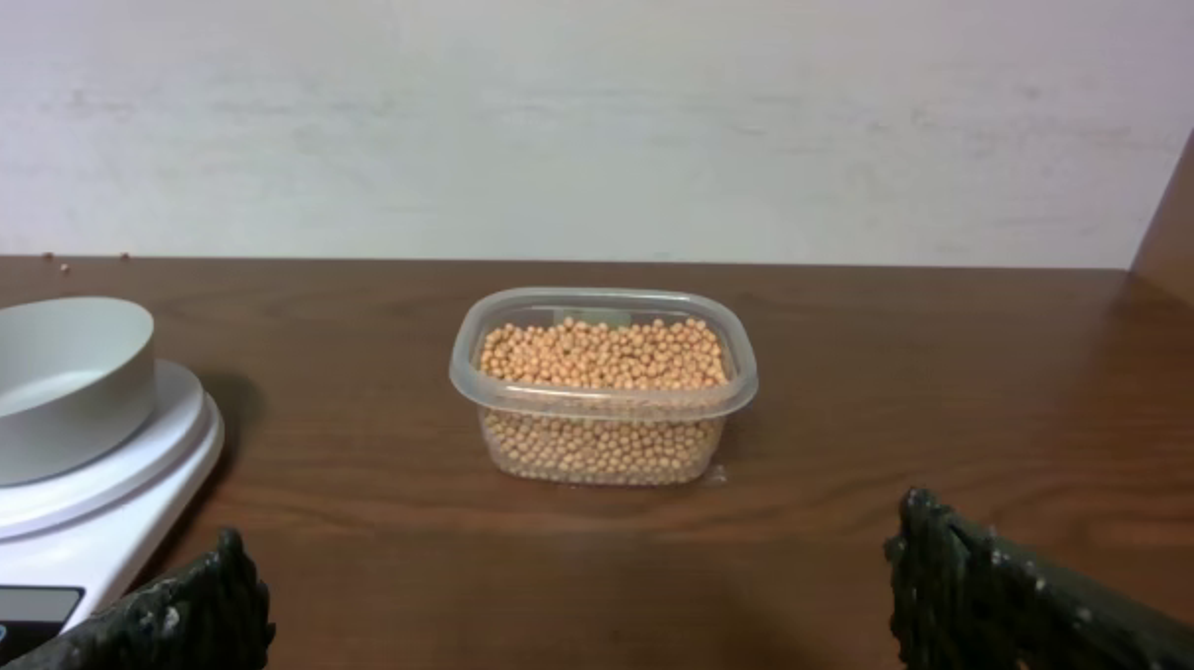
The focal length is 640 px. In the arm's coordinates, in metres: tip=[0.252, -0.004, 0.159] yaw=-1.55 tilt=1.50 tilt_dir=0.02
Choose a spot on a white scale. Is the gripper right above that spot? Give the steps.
White scale: at (44, 544)
Going straight down, the gripper lands: below the picture
Error right in the picture ≈ -0.229 m
Error up in the picture ≈ 0.141 m
Picture right, in the arm's axes = (cos(yaw), sin(yaw)) = (cos(-1.55), sin(-1.55)) = (0.021, -1.000)
Picture up, in the arm's axes = (-sin(yaw), cos(yaw)) = (1.000, 0.021)
Move = error right · picture right + error up · picture up = -0.229 · (0.021, -1.000) + 0.141 · (1.000, 0.021) = (0.136, 0.232) m
Goal = tip + move = (0.252, -0.004) + (0.136, 0.232) = (0.388, 0.228) m
Distance to move = √(0.136² + 0.232²) = 0.269 m
Lined up (within 0.02 m)? 0.269 ≥ 0.02, so no
